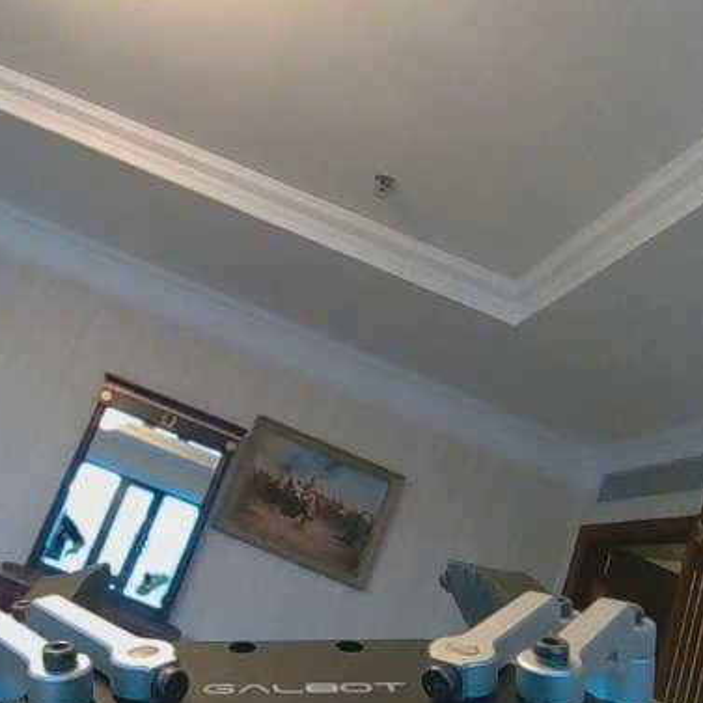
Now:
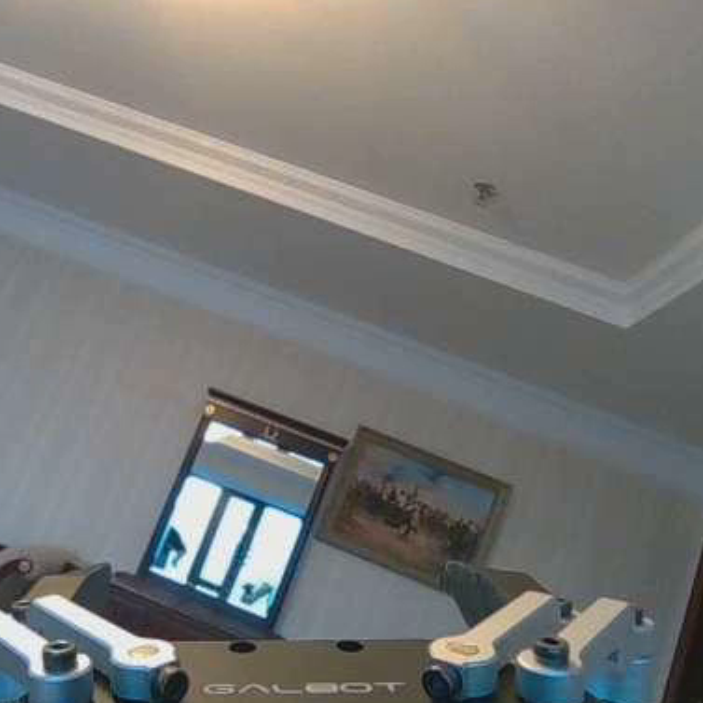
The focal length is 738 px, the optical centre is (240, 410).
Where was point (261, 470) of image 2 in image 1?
[158, 458]
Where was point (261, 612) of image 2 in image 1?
[156, 603]
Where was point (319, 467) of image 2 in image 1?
[217, 455]
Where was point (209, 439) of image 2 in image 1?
[106, 426]
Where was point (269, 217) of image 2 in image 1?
[171, 199]
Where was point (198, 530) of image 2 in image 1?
[96, 519]
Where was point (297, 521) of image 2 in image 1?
[194, 510]
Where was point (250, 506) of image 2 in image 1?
[149, 495]
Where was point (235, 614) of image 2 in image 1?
[131, 605]
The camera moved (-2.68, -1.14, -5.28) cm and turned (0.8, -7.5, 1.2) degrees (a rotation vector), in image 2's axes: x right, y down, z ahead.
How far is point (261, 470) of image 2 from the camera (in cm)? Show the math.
Match in image 1: (158, 458)
Lens distortion: small
Corrected for the turn = (158, 458) rotated by (-0.8, 7.5, -1.2) degrees = (256, 469)
Disparity in x = 256 − 261 = -5 px, too small to triangulate
Estimated depth ≈ 373.6 cm
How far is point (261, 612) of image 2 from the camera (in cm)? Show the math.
Match in image 1: (156, 603)
Lens distortion: small
Corrected for the turn = (156, 603) rotated by (-0.8, 7.5, -1.2) degrees = (257, 614)
Disparity in x = 257 − 261 = -4 px, too small to triangulate
Estimated depth ≈ 359.0 cm
